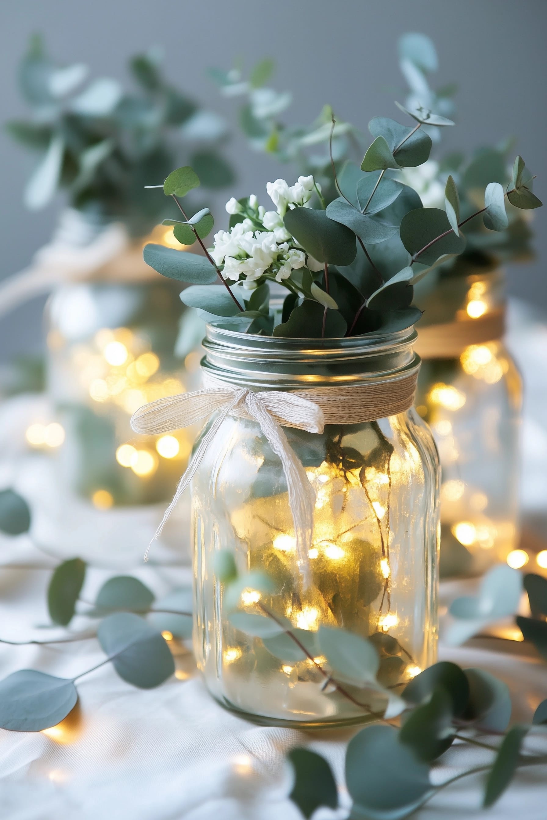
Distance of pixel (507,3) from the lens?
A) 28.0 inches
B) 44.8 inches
A
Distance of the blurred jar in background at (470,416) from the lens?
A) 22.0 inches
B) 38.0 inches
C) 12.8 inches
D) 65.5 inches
A
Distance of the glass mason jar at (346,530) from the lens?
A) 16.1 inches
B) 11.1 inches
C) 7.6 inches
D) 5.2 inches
A
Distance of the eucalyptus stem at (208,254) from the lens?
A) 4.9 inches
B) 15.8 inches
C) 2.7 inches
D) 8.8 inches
B
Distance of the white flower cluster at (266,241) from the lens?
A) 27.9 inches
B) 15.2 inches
B
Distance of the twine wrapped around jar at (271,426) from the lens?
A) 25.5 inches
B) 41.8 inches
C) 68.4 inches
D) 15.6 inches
D
